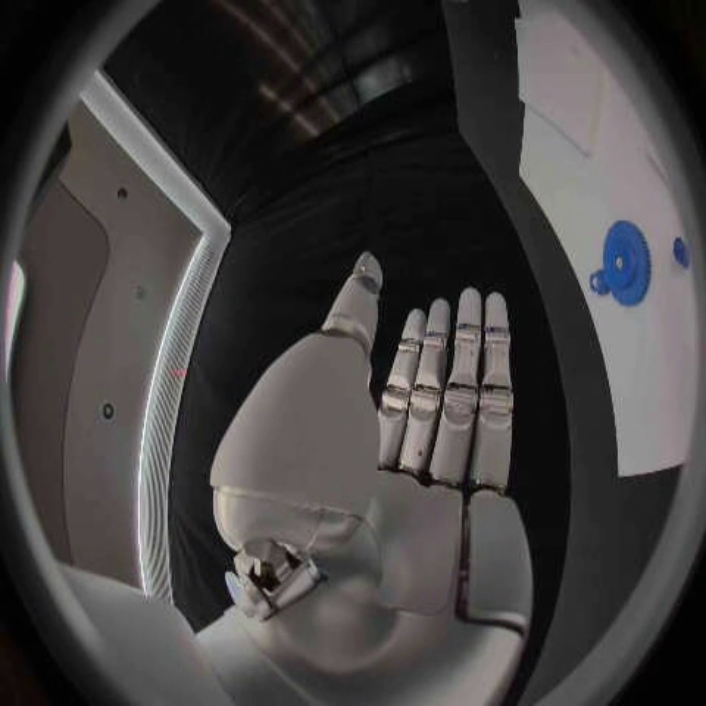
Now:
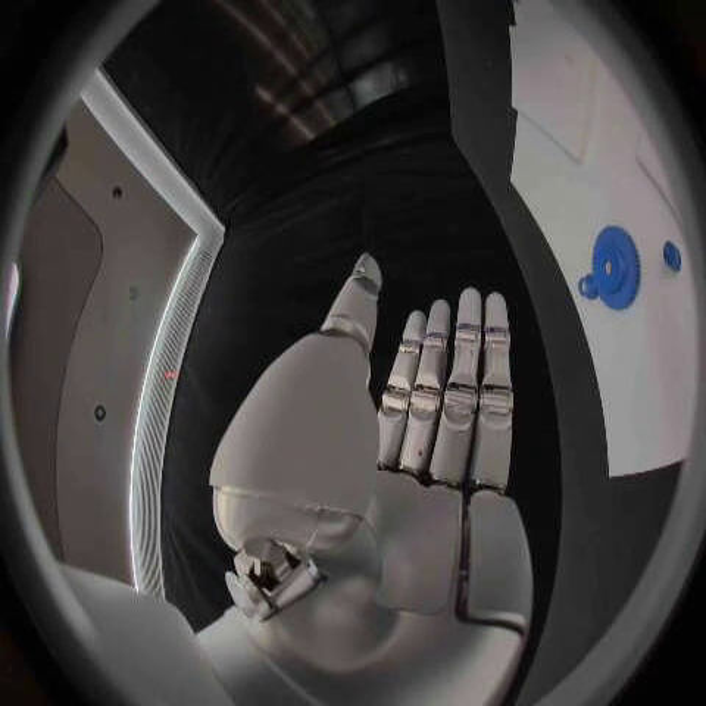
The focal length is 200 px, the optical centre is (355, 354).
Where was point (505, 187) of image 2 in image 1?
[514, 181]
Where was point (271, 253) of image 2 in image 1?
[276, 251]
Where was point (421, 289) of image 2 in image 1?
[423, 286]
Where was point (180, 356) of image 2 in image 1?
[187, 355]
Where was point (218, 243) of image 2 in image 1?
[224, 241]
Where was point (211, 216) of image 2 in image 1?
[216, 215]
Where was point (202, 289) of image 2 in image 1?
[208, 287]
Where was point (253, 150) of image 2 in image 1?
[257, 149]
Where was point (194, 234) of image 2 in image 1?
[200, 233]
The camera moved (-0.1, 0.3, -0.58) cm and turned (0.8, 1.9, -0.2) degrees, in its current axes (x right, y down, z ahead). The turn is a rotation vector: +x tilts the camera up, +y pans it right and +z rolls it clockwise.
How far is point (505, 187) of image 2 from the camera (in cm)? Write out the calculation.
In image 1: (514, 181)
Lens distortion: too large to triangulate
Depth by eye: about 25.3 cm
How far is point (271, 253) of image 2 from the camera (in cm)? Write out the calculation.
In image 1: (276, 251)
Lens distortion: too large to triangulate
Depth by eye: about 105.5 cm
